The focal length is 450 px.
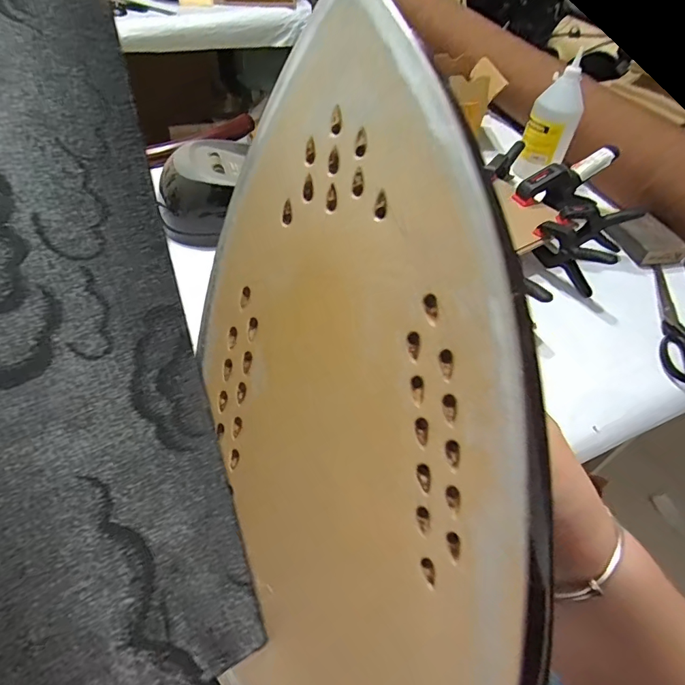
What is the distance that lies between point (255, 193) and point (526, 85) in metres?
0.935

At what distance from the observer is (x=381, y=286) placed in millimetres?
108

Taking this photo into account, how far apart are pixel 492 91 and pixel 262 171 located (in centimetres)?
82.4

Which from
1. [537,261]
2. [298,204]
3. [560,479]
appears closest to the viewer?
[298,204]

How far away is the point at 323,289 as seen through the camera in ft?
0.388

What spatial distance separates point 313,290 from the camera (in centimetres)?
12.0

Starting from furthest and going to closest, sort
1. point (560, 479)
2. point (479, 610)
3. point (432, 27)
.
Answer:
1. point (432, 27)
2. point (560, 479)
3. point (479, 610)

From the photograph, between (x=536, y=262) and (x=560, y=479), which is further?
(x=536, y=262)

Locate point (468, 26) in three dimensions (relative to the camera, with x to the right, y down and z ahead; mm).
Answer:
(294, -735, 1049)

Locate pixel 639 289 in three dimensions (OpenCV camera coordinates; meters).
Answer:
(0.413, -0.074, 0.628)

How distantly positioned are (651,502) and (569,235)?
0.968 meters

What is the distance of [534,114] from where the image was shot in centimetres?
78.4

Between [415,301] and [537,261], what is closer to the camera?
[415,301]

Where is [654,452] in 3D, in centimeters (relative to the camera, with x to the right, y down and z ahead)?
(87.6, 30.9, 126.9)

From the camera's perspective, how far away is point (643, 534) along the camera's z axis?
121.0cm

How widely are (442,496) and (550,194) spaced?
71.4 cm

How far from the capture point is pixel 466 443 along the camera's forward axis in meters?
0.101

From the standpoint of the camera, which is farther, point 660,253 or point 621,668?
point 660,253

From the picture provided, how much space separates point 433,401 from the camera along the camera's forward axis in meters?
0.104

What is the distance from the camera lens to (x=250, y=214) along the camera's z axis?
130 mm

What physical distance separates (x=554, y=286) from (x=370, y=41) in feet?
1.971

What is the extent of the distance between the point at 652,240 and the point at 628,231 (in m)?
0.036

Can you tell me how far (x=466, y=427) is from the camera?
0.100 meters
